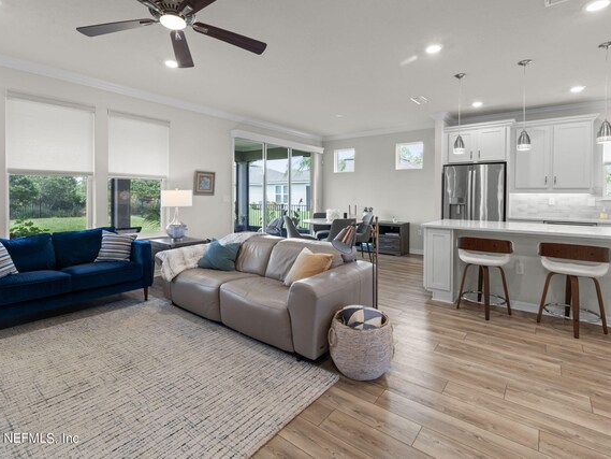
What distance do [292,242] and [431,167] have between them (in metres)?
4.74

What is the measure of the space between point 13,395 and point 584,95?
7395 millimetres

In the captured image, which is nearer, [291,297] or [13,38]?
[291,297]

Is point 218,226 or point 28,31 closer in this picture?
point 28,31

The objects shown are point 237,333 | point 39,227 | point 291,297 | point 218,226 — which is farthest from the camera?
point 218,226

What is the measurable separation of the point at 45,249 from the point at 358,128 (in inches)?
243

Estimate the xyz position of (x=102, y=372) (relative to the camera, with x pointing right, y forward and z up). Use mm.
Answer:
(-1457, 2425, -1025)

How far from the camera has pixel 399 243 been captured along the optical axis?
23.8 feet

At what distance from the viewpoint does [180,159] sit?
550 cm

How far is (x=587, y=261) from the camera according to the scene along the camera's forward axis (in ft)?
10.3

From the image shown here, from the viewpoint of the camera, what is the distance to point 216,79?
14.5ft

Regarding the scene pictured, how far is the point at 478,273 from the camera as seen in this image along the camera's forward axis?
412cm

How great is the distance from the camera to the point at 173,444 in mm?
1734

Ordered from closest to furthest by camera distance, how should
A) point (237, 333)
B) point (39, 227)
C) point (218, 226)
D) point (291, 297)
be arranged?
point (291, 297) < point (237, 333) < point (39, 227) < point (218, 226)

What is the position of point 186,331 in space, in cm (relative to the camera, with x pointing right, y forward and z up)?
(-112, 318, -96)

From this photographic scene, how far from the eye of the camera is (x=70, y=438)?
69.8 inches

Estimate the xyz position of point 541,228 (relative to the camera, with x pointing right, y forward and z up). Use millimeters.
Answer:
(2603, 3745, 12)

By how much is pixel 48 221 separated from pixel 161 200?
139 centimetres

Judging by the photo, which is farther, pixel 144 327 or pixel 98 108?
pixel 98 108

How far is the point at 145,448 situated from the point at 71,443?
15.6 inches

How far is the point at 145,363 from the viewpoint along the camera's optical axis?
256 cm

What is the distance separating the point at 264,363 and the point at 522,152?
569cm

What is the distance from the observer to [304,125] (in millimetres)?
7258
